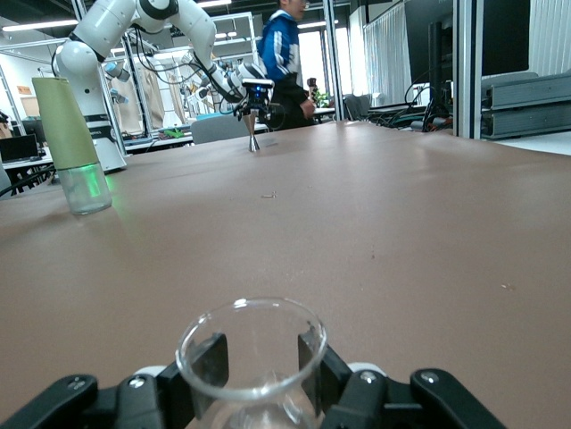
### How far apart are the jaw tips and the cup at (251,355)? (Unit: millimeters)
13

